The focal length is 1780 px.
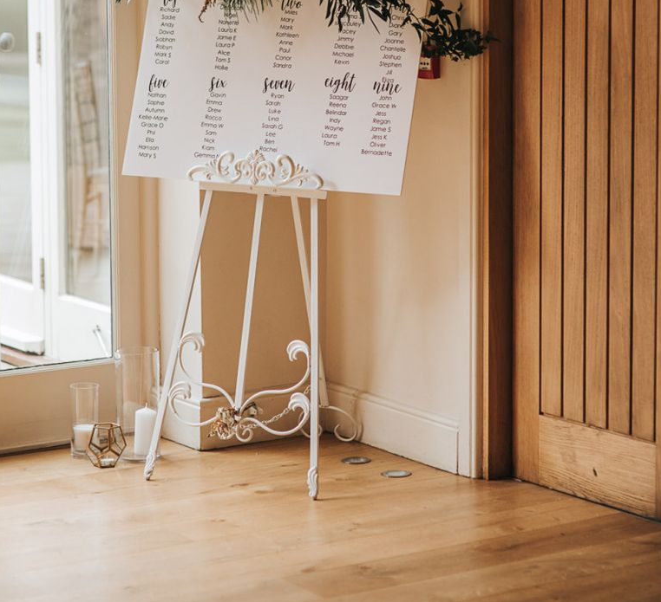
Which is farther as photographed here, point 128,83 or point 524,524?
point 128,83

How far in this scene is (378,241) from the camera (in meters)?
5.68

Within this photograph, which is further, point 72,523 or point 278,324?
point 278,324

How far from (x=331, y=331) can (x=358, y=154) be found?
140 centimetres

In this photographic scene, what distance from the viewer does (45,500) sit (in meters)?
4.85

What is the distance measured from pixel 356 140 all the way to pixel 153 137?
2.12 ft

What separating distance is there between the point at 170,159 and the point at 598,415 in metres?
1.40

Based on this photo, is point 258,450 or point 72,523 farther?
point 258,450

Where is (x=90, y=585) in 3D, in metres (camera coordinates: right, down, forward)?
(-0.52, 0.61, 3.84)

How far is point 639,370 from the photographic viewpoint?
4.52m

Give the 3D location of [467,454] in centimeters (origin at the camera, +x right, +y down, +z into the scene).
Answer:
(40, 45, 519)

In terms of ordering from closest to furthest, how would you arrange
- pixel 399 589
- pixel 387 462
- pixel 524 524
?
1. pixel 399 589
2. pixel 524 524
3. pixel 387 462

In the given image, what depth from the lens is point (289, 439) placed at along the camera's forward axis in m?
5.94

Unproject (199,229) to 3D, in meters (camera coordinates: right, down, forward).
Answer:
(-0.37, -0.20, 5.03)

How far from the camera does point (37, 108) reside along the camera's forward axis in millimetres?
5690

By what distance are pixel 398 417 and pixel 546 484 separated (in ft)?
2.34

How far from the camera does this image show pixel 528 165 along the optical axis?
195 inches

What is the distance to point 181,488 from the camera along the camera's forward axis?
16.5 feet

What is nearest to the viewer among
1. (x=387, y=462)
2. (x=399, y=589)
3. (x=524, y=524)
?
(x=399, y=589)

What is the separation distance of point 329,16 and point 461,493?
1360mm

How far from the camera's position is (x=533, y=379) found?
503 centimetres

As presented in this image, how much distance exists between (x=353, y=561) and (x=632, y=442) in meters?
0.91

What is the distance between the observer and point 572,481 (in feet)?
16.0
